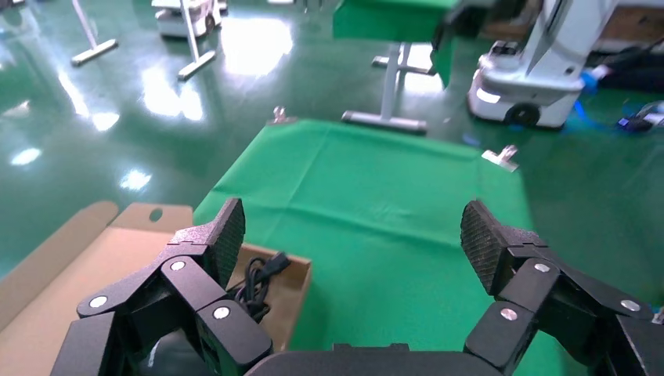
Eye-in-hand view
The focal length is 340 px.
From where this photo was taken, how far away is the box @ (293, 274) (feet)?
1.6 feet.
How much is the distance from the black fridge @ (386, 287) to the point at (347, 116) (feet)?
I can't answer that: there isn't a black fridge in the photo.
Camera distance of the point at (201, 59) (feet)?
9.0 feet.
What's the distance to the point at (402, 39) from the camera position (feet)?
5.5 feet.
